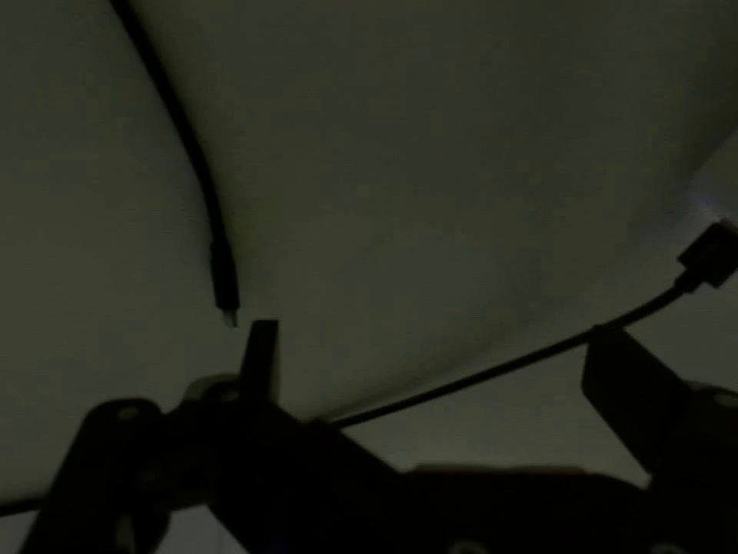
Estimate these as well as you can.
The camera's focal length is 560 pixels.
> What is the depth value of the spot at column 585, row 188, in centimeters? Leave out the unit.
16.8
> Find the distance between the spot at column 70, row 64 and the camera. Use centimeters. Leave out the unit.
13.2
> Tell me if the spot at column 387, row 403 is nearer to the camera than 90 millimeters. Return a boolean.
False
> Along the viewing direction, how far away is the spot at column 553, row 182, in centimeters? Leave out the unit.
16.6
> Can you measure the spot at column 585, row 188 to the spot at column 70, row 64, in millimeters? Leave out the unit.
142
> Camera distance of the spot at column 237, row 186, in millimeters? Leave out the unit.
153
